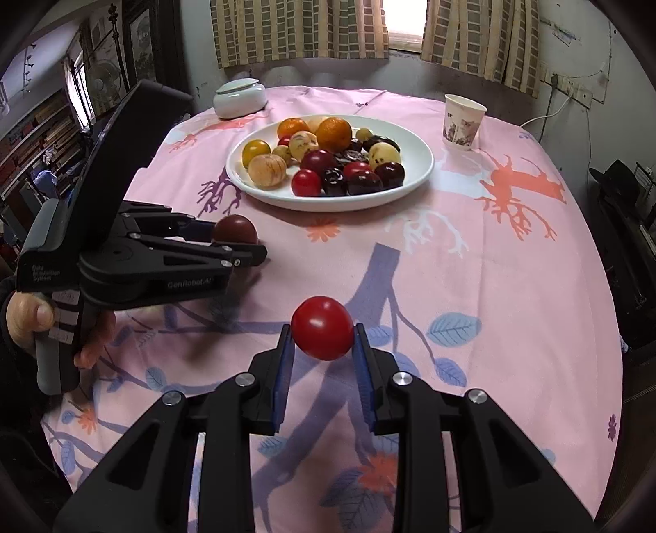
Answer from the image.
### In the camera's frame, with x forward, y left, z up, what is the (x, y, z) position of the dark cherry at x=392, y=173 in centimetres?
[22.8, -6.7, 9.2]

